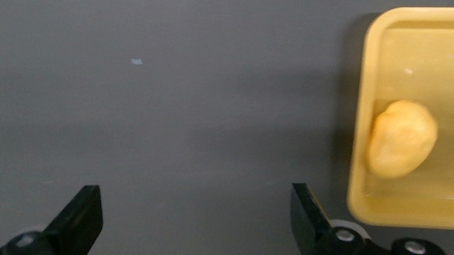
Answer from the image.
From the jaws, how far left or right is the yellow-tan potato (cm)? Number only. Use signs: + is right. 20.8
Given the gripper's current pointing direction, how far ahead of the fingertips is the yellow-tan potato (cm)? Number only. 17.6
